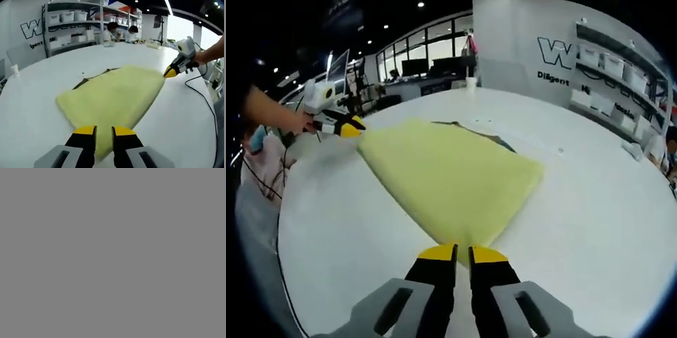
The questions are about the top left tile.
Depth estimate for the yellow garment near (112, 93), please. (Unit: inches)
Roughly 10 in

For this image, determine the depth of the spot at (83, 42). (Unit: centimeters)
Roughly 200 cm

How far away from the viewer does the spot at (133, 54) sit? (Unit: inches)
Roughly 27 in

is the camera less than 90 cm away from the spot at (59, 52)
No

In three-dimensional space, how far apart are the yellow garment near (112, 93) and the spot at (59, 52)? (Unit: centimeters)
Roughly 242 cm

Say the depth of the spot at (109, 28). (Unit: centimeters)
Roughly 164 cm

